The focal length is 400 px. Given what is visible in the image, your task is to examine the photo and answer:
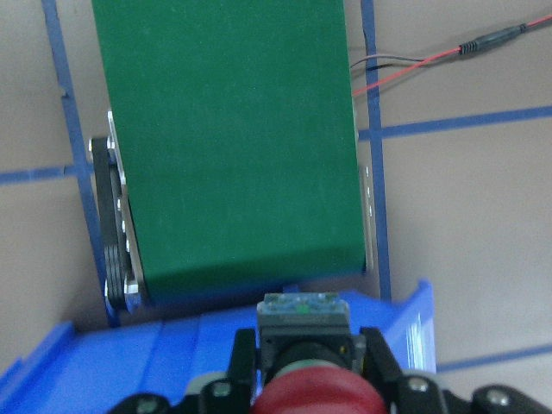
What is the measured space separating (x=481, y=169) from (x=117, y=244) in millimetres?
303

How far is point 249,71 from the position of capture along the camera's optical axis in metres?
0.246

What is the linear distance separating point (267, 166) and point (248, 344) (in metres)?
0.140

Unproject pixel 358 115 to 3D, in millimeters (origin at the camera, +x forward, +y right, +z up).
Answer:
(330, 66, 76)

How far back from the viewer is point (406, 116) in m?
0.334

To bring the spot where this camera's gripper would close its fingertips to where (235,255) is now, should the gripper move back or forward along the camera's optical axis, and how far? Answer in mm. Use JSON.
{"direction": "forward", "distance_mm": 107}

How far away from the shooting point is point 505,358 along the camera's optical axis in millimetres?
390

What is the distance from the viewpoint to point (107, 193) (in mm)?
268

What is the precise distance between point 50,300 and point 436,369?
35.3 centimetres

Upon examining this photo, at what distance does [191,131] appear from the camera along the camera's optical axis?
24.8 centimetres

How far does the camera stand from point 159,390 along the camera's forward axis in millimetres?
240

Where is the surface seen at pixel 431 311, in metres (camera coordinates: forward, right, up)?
(0.320, 0.123, -0.084)

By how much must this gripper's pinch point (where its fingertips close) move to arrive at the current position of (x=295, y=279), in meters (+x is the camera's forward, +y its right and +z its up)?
(0.119, 0.000, 0.007)

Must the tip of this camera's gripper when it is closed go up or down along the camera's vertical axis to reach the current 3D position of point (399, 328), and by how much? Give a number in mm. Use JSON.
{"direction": "down", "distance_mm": 25}

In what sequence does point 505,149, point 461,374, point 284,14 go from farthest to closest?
point 461,374 → point 505,149 → point 284,14

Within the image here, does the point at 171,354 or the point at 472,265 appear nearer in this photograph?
the point at 171,354

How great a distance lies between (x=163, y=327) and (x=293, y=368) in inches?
9.15

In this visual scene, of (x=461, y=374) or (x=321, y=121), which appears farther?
(x=461, y=374)

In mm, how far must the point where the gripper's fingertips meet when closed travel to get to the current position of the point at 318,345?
21

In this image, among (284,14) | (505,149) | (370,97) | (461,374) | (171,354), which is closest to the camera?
(284,14)

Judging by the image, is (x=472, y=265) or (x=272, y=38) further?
(x=472, y=265)

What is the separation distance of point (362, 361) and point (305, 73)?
0.180 m

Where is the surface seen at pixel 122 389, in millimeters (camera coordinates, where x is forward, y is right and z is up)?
(245, -95, -112)

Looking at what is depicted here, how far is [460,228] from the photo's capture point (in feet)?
1.178

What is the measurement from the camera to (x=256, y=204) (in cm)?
26.2

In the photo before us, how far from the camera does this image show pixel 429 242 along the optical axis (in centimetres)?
35.8

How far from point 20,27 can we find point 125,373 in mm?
259
